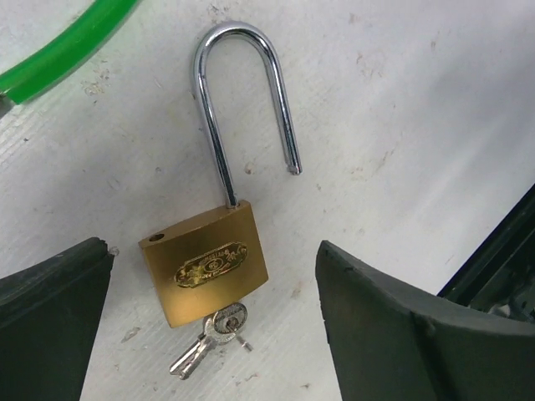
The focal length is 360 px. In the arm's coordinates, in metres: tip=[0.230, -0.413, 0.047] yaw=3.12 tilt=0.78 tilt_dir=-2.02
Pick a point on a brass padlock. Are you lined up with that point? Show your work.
Brass padlock: at (202, 254)
Going straight down, the gripper lands at: (196, 234)
Error right in the image ≈ 0.003 m
Error up in the image ≈ -0.010 m
Image right, in the arm's axes = (cos(yaw), sin(yaw)) = (cos(3.12), sin(3.12)) = (-1.000, 0.022)
Image up, in the arm's axes = (-sin(yaw), cos(yaw)) = (-0.022, -1.000)
Move = error right × image right + error up × image up = 0.003 × (-1.000, 0.022) + (-0.010) × (-0.022, -1.000) = (-0.003, 0.010) m
New position = tip + move = (0.230, -0.413) + (-0.003, 0.010) = (0.227, -0.403) m
Length of the move = √((-0.003)² + 0.010²) = 0.010 m
Lined up (within 0.02 m)? 0.010 < 0.02, so yes
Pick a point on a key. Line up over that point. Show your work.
Key: at (215, 337)
Going straight down, the gripper lands at: (196, 234)
Error right in the image ≈ 0.016 m
Error up in the image ≈ -0.065 m
Image right, in the arm's axes = (cos(yaw), sin(yaw)) = (cos(3.12), sin(3.12)) = (-1.000, 0.022)
Image up, in the arm's axes = (-sin(yaw), cos(yaw)) = (-0.022, -1.000)
Move = error right × image right + error up × image up = 0.016 × (-1.000, 0.022) + (-0.065) × (-0.022, -1.000) = (-0.015, 0.065) m
New position = tip + move = (0.230, -0.413) + (-0.015, 0.065) = (0.215, -0.348) m
Length of the move = √((-0.015)² + 0.065²) = 0.067 m
Already lined up (within 0.02 m)? 0.067 ≥ 0.02, so no
